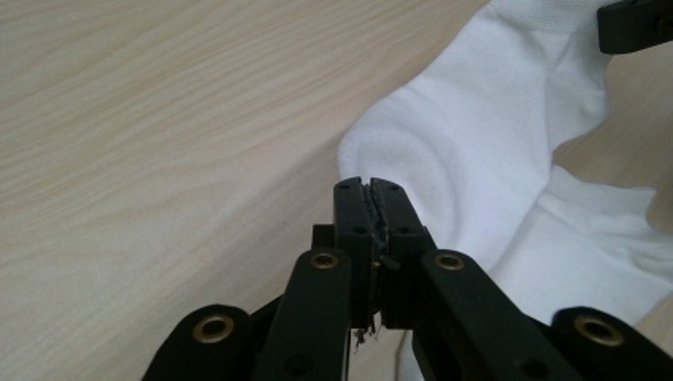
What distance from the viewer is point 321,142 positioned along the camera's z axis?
195mm

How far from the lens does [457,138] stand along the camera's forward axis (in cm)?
16.6

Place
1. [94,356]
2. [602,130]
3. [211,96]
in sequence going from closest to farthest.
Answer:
[94,356]
[211,96]
[602,130]

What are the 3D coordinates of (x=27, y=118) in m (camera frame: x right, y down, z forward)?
(-0.156, -0.036, 0.173)

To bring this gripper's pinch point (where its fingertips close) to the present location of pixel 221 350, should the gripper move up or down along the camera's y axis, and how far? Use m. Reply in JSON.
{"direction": "down", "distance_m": 0.019}

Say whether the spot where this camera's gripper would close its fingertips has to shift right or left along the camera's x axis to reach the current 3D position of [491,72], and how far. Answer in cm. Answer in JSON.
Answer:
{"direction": "right", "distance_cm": 6.8}

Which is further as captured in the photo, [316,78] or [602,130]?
[602,130]

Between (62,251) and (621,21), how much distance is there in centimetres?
26.3

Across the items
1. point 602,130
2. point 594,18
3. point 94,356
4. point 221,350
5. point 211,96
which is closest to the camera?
point 221,350

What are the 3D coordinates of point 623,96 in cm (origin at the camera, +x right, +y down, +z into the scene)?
(22.1, -7.2, 26.1)

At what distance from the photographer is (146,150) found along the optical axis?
0.578 ft

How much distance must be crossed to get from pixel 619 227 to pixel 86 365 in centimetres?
27.3

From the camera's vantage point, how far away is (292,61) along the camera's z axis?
22.2cm

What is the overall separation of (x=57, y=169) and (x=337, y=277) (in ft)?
0.552

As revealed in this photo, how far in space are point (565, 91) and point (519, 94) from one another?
2.3 centimetres

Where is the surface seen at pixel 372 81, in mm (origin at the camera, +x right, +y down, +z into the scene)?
(24, -71, 225)

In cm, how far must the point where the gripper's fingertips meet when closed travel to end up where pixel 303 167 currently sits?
8.1

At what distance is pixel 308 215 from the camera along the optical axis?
17.3cm

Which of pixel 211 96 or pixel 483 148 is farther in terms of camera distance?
pixel 211 96

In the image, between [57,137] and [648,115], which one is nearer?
[57,137]

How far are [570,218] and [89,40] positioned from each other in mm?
302

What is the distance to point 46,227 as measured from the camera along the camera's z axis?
0.494ft

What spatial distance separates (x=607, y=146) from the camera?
232mm

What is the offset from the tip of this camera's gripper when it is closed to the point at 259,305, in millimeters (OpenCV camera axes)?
(-44, 44, 37)

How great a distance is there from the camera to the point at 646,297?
0.589 feet

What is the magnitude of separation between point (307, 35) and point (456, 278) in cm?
21.4

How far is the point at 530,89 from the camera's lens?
168 millimetres
